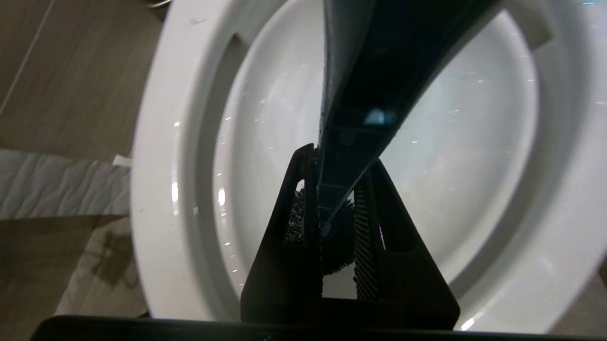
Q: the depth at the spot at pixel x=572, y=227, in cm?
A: Maybe 19.0 cm.
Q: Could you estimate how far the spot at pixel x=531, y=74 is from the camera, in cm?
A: The spot at pixel x=531, y=74 sits about 26.4 cm away.
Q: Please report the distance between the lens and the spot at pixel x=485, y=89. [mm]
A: Maybe 299 mm.
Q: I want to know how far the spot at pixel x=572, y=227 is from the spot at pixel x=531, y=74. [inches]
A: Roughly 5.7 in in a straight line.
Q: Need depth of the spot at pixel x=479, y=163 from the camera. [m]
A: Approximately 0.295 m.
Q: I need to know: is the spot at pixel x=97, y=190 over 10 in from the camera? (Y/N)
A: Y
